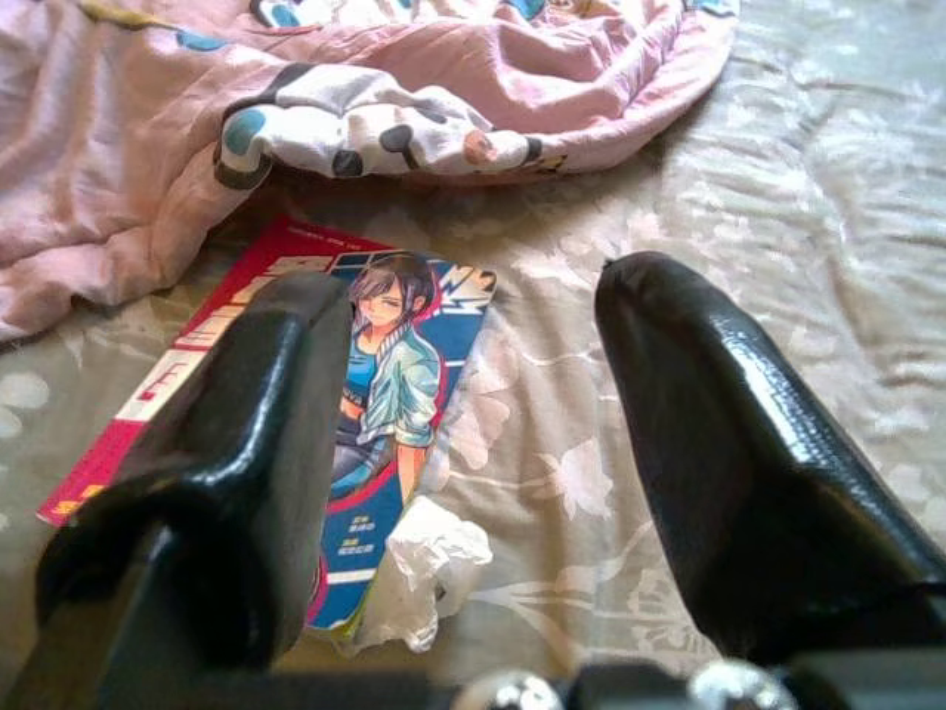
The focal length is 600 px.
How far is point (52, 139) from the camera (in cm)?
33.7
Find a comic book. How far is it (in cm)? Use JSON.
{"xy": [388, 400], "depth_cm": 29.1}
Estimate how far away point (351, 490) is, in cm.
26.3
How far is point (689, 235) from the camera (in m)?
0.395
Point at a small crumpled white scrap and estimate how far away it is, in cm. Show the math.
Pixel: (422, 570)
Edges: (380, 565), (455, 612)
Span in pixels = √((455 − 380)² + (612 − 565)²) = 89 px
Physical span ≈ 3.4 cm
Distance = focal length × physical span ÷ span in pixels = 600 × 3.4 ÷ 89 = 22.9 cm
